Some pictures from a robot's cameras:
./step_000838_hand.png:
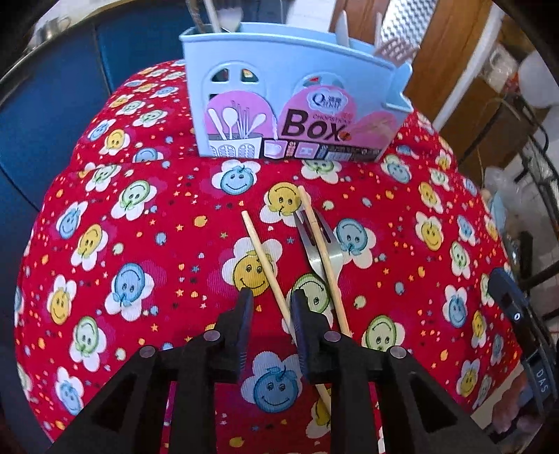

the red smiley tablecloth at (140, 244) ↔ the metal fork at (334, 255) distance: 13cm
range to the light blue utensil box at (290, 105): 13cm
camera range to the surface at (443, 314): 13cm
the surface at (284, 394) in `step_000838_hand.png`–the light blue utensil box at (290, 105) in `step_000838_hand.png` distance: 19cm
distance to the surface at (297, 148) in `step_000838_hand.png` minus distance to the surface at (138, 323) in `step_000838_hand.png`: 6cm
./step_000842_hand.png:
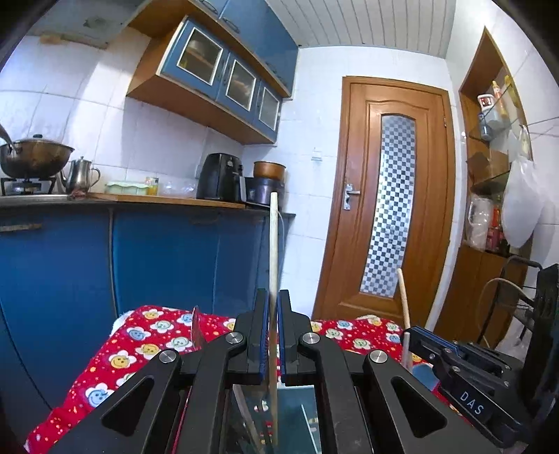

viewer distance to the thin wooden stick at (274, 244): 15cm
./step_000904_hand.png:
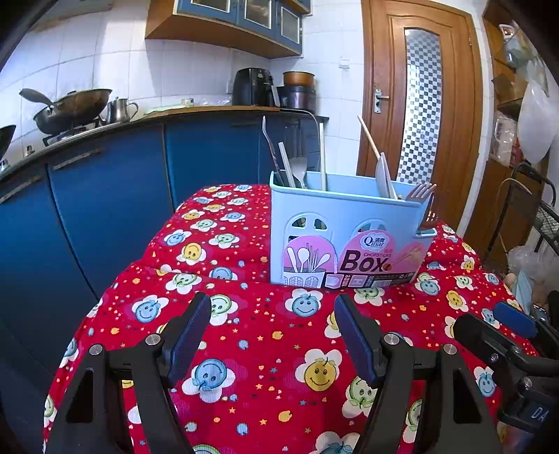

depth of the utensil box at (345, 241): 19cm
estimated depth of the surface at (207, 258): 28cm
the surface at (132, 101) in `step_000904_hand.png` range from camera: 73cm
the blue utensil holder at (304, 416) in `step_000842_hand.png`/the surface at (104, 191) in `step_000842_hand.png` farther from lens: the surface at (104, 191) in `step_000842_hand.png`
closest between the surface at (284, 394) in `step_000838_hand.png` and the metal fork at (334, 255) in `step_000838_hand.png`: the surface at (284, 394) in `step_000838_hand.png`
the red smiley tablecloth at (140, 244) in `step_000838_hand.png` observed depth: 13cm
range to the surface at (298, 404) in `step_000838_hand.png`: 10cm
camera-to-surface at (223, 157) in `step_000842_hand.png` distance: 110cm
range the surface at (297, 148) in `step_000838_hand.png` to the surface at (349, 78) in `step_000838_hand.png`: 8cm
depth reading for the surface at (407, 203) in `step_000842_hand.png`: 122cm
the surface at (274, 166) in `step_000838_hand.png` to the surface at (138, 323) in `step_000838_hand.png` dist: 16cm
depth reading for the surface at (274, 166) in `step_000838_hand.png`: 17cm
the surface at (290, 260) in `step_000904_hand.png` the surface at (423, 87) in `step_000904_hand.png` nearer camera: the surface at (290, 260) in `step_000904_hand.png`
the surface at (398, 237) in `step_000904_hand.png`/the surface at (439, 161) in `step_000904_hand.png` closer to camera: the surface at (398, 237) in `step_000904_hand.png`
